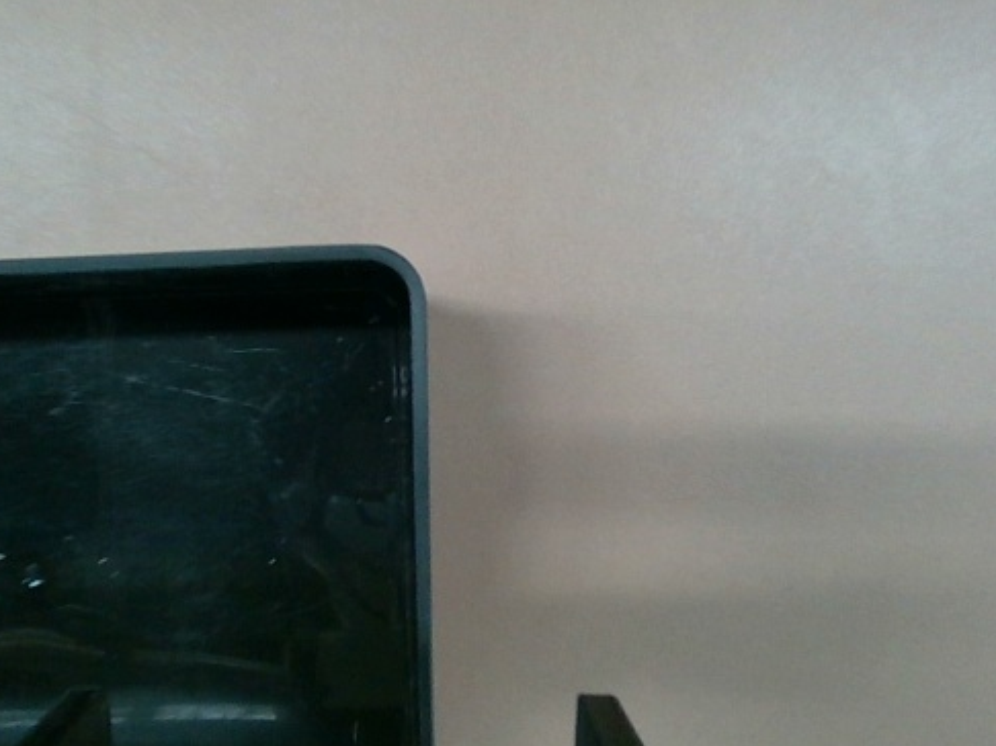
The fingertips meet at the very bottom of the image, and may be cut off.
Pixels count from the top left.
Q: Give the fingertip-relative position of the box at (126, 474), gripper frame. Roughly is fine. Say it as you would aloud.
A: Left: ten centimetres, up: two centimetres, forward: fifteen centimetres.
